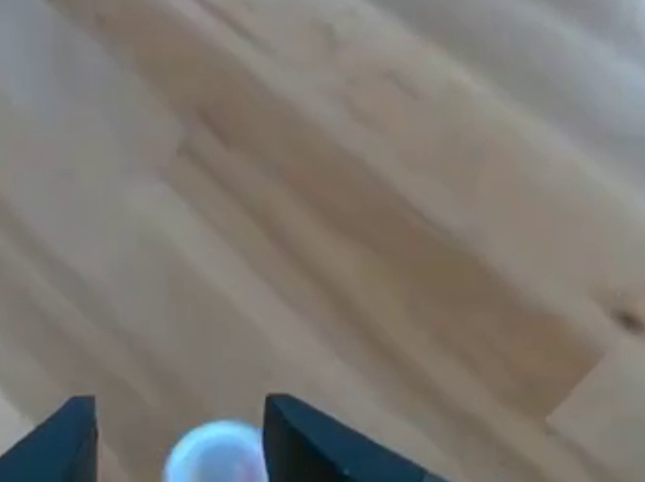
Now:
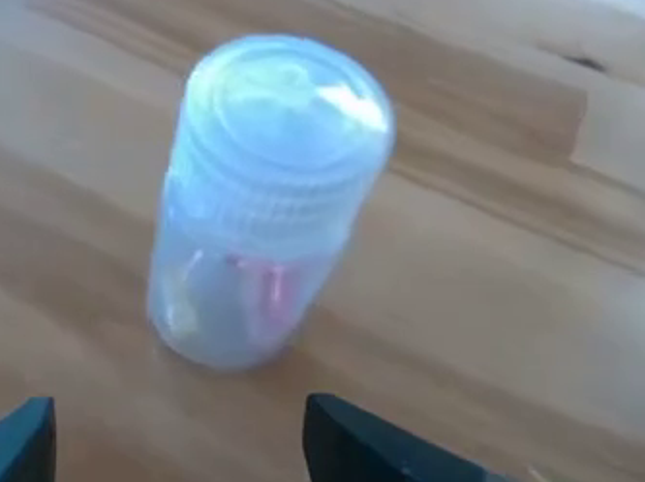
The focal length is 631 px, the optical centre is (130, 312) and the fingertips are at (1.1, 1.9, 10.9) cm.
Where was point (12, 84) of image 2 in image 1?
[136, 260]
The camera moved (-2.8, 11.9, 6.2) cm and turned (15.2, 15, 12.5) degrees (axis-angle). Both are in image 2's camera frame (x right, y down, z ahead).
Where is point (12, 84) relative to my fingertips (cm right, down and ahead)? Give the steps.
Match in image 1: (136, 260)
Lens distortion: small
With the camera's turn undone = (136, 260) rotated by (-15.2, -15, -12.5) degrees = (-27, 448)
Parallax in y = 448 − 84 = 364 px
Pixels from centre = 448 − 312 = 136 px
Depth = (focal length × move down − pixels from centre × move ahead) ÷ parallax = (631 × 11.9 − 136 × 6.2) ÷ 364 = (7508.9 − 843.2) ÷ 364 = 6665.7 ÷ 364 = 18.3 cm
Right of the camera = (x − centre x) × depth ÷ focal length = (12 − 130) × 18.3 ÷ 631 = -3.4 cm
Down from the camera = (y − centre y) × depth ÷ focal length = (84 − 312) × 18.3 ÷ 631 = -6.6 cm
Offset = (right, down, depth) − fingertips = (-3.4, -6.6, 18.3) − (1.1, 1.9, 10.9) = (-4.5, -8.5, 7.4) cm
Would closing now pinch that exact spot? no
